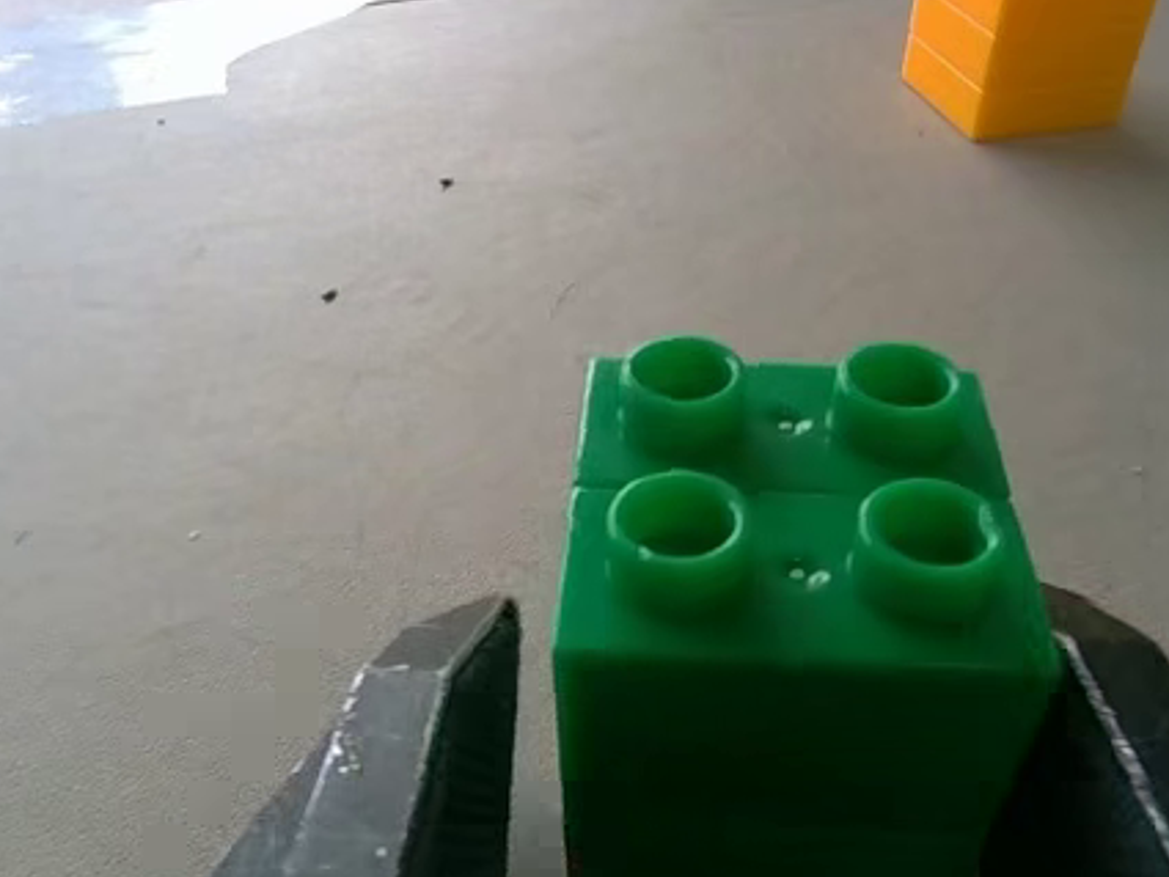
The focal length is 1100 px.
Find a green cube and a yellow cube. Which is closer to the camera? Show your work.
Green cube: at (801, 644), depth ~ 7.3 cm
Yellow cube: at (1041, 12), depth ~ 18.7 cm
Compare the depths: 7.3 < 18.7
Closer: green cube
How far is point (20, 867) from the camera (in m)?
0.094
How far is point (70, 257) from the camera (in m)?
0.171
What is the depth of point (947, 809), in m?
0.082
